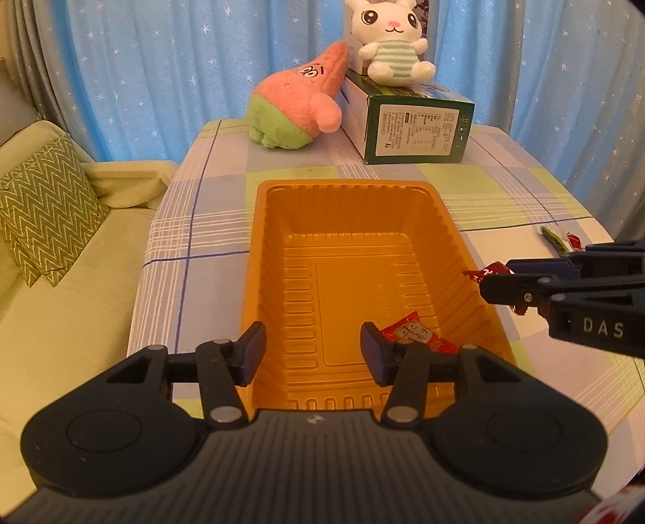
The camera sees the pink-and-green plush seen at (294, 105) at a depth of 463 mm.
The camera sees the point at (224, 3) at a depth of 558 mm.
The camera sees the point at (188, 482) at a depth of 38 mm.
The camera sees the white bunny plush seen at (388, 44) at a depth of 388 mm.
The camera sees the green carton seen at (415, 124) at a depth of 454 mm.
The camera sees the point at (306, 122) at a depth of 473 mm.
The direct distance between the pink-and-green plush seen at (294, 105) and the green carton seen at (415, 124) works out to 206 mm.
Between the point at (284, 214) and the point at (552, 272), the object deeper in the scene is the point at (284, 214).
